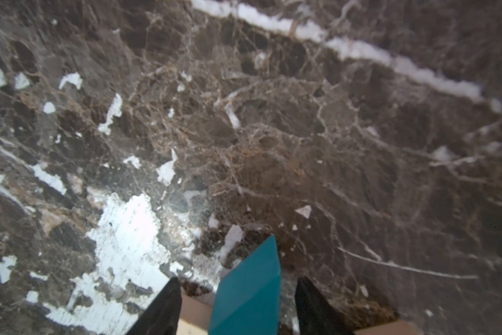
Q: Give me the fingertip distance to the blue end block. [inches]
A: About 0.6 in.
